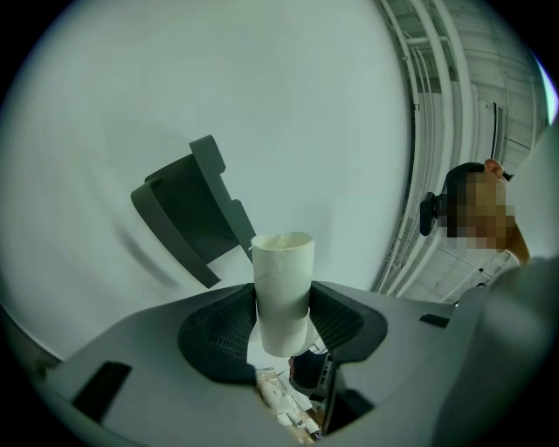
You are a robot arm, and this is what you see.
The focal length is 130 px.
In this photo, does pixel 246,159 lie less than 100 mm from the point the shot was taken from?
no
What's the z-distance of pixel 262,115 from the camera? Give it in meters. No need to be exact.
~0.17 m
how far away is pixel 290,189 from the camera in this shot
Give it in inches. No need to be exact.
~10 in
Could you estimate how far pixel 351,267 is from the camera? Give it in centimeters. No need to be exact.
~68 cm
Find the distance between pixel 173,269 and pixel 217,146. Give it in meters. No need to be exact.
~0.21 m
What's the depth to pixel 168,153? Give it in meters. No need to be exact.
~0.13 m
